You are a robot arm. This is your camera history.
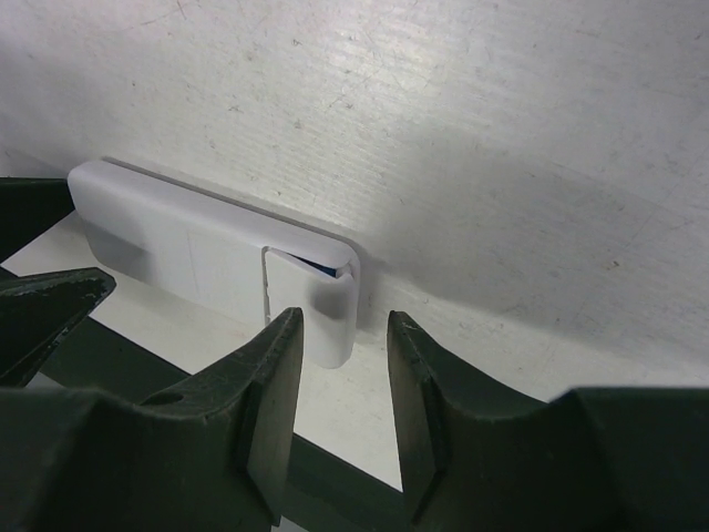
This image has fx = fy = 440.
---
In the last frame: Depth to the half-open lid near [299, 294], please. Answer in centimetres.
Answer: 16 cm
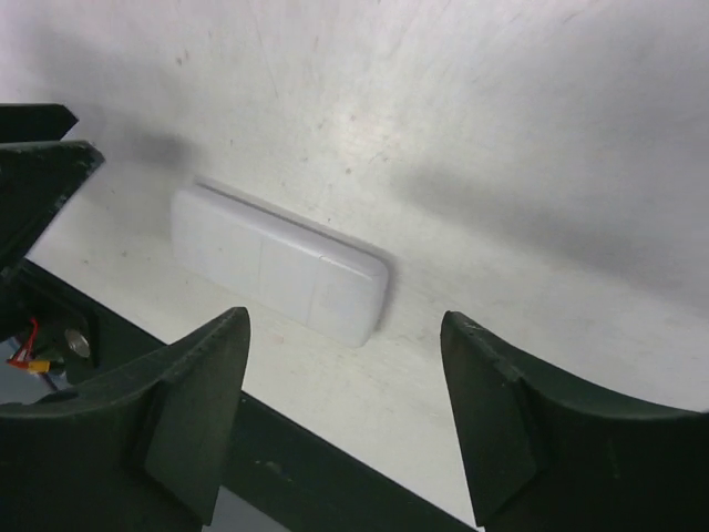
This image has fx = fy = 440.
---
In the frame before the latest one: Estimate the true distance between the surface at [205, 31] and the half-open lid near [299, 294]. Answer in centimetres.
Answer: 9 cm
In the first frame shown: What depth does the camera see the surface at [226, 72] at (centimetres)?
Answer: 14 cm
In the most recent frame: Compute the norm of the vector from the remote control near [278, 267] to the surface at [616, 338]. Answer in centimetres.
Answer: 17 cm
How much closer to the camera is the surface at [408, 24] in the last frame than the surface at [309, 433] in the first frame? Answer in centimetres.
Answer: 9 cm
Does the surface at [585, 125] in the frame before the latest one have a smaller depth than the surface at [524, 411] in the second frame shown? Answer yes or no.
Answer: No
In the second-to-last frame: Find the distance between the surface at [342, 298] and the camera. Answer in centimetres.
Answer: 16 cm
